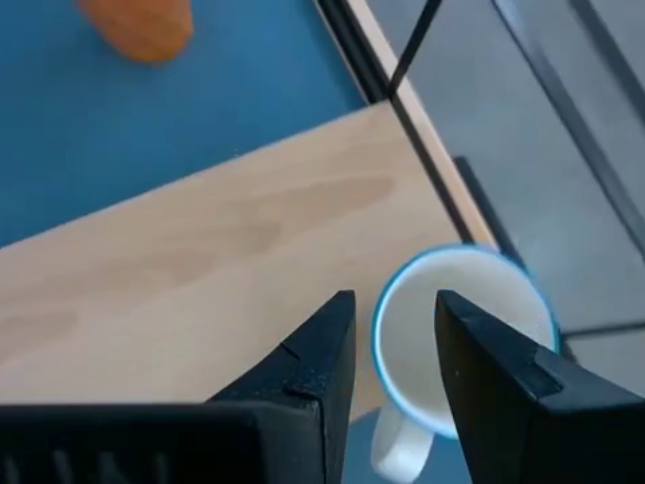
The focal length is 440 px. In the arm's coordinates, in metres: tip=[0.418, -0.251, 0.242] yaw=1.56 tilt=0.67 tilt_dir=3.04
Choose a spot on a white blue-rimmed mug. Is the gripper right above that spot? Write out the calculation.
White blue-rimmed mug: at (469, 269)
Spot straight below the gripper: (376, 342)
Offset right in the image: about 0.046 m
Offset up in the image: about 0.034 m
Image right, in the arm's axes = (cos(yaw), sin(yaw)) = (cos(1.56), sin(1.56)) = (0.011, 1.000)
Image up, in the arm's axes = (-sin(yaw), cos(yaw)) = (-1.000, 0.011)
Move = offset right * image right + offset up * image up = 0.046 * (0.011, 1.000) + 0.034 * (-1.000, 0.011) = (-0.033, 0.046) m
Target = tip + move = (0.418, -0.251) + (-0.033, 0.046) = (0.385, -0.205) m
Length of the move = sqrt((-0.033)^2 + 0.046^2) = 0.057 m
Lined up (within 0.02 m)? 0.057 >= 0.02, so no
